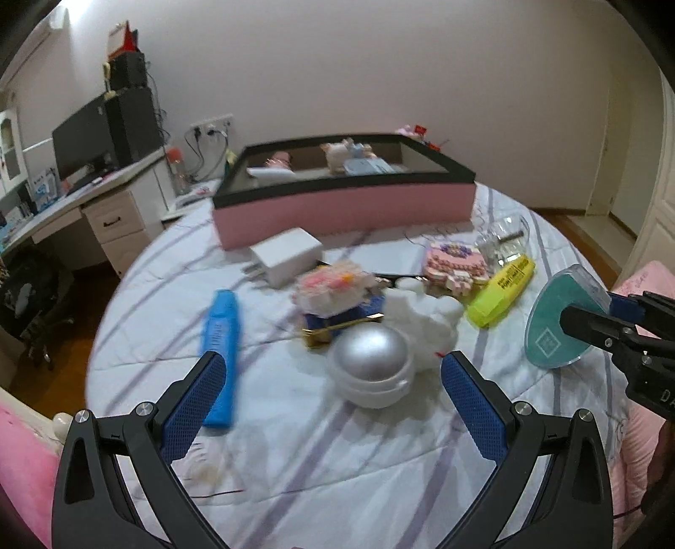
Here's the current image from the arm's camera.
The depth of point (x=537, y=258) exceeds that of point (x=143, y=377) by 7.1 cm.
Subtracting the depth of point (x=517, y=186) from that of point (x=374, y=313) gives -144.2 cm.
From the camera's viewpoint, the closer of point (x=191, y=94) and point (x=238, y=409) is point (x=238, y=409).
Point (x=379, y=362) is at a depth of 11.0 cm.
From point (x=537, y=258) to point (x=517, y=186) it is 203.5 cm.
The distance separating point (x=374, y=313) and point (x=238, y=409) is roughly 10.1 cm.
